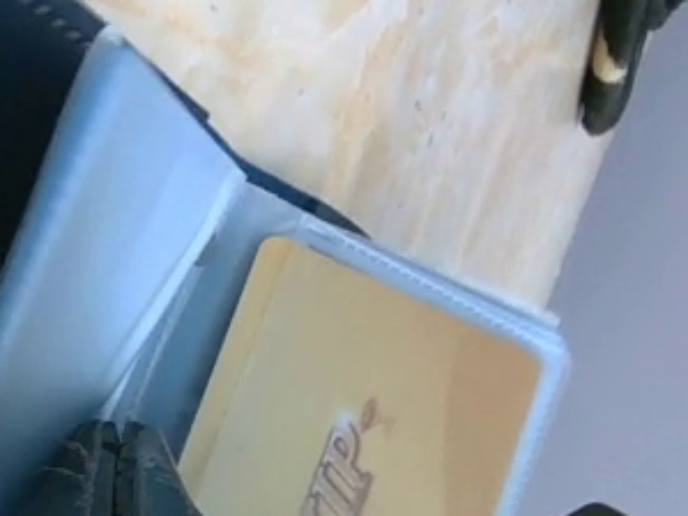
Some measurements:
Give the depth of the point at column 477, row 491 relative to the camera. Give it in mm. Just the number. 163
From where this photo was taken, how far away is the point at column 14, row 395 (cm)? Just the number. 10.2
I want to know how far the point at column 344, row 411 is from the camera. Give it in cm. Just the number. 15.5
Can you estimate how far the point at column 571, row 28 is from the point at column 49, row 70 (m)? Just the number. 0.301
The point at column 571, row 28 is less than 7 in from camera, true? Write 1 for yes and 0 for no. 0
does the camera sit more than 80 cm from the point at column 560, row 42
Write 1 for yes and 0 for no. 0
